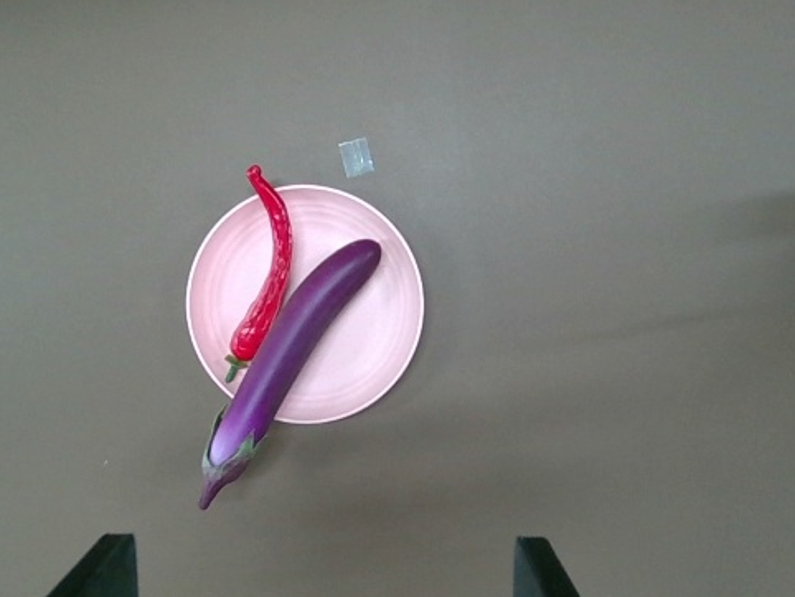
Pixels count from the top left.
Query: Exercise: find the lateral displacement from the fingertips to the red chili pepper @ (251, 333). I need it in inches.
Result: left by 3 inches
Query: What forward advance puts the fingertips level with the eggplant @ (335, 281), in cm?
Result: 35 centimetres
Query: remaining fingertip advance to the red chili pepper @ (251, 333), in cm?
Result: 37 centimetres
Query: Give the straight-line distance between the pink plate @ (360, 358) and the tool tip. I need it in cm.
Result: 37 centimetres
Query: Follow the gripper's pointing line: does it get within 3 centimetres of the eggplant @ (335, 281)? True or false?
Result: false
